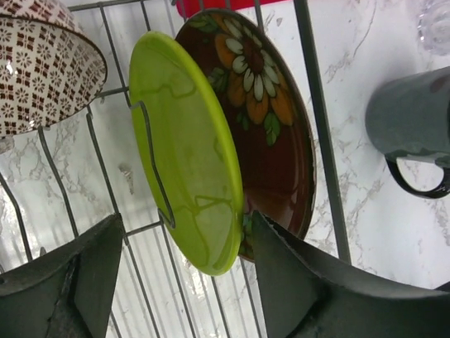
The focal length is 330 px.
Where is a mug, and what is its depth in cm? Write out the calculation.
Position in the image: (409, 111)
Opposite edges: (407, 77), (407, 190)
Apparent span = 190 - 77 = 113 px
Physical span ≈ 10.9 cm
Depth = focal length * physical span / apparent span = 330 * 10.9 / 113 = 31.8 cm
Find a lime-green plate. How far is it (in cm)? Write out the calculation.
Position in the image: (173, 88)
Opposite edges: (152, 31), (223, 273)
Apparent span = sqrt((223 - 152)^2 + (273 - 31)^2) = 252 px
Physical span ≈ 13.3 cm
Depth = focal length * physical span / apparent span = 330 * 13.3 / 252 = 17.4 cm
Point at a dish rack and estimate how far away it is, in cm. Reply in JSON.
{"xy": [215, 312], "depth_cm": 31.7}
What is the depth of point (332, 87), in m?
0.32
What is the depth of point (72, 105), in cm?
21.7
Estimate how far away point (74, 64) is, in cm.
20.1
